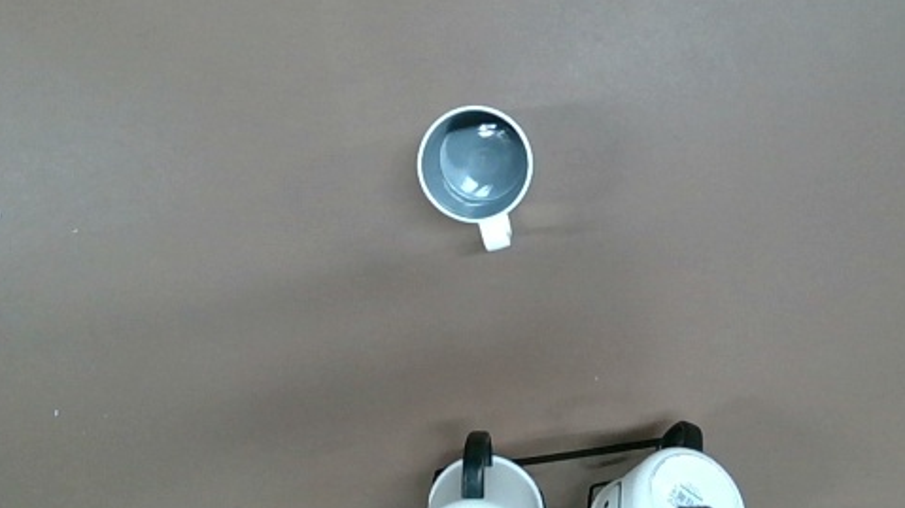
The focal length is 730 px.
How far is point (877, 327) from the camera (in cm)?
59.0
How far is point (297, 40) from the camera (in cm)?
57.2
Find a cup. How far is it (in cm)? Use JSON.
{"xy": [477, 157], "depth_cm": 57.8}
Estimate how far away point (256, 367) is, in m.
0.62
